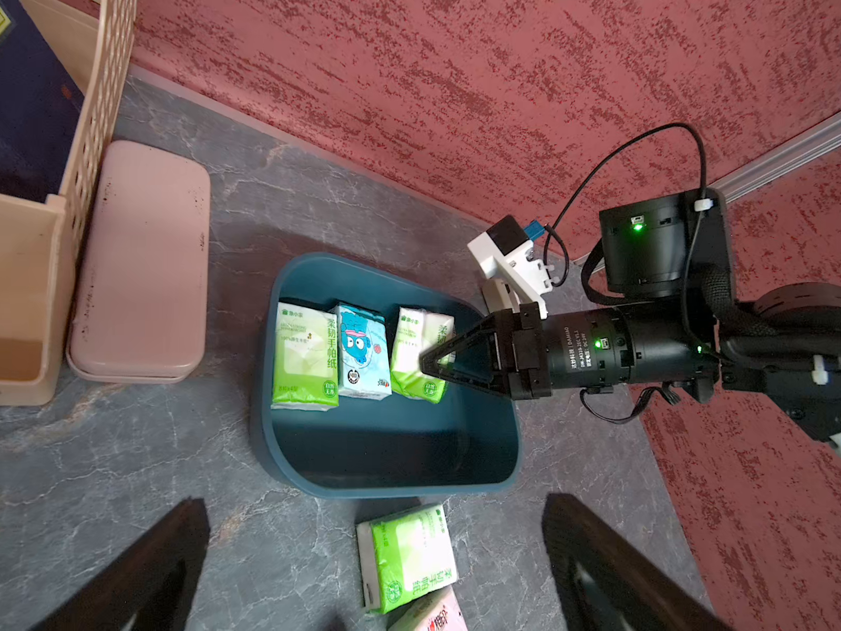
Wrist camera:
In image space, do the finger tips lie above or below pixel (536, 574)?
Above.
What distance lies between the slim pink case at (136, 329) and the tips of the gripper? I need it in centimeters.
19.4
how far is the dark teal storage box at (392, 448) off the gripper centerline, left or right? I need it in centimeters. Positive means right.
1.5
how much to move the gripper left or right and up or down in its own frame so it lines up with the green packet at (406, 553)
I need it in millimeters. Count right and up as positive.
[22, -177]
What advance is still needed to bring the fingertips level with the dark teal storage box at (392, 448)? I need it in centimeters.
17.1
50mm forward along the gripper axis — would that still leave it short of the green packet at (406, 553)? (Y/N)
Y.
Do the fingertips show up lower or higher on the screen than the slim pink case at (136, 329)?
Lower.
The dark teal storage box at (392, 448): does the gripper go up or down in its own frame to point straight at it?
down
